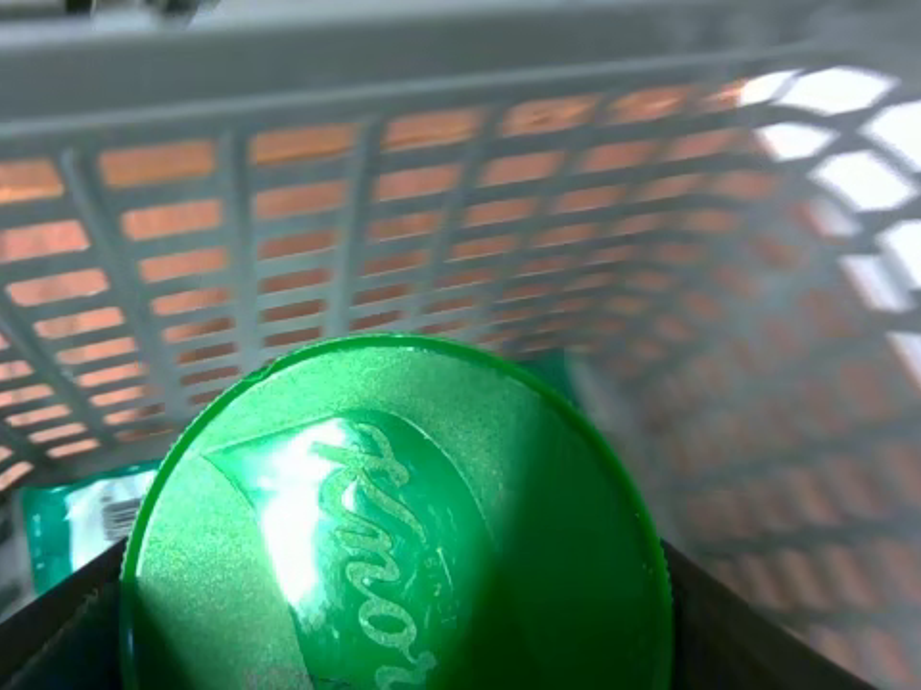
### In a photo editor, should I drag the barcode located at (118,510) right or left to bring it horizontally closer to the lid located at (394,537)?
right

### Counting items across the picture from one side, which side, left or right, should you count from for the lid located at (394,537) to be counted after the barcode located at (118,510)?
left

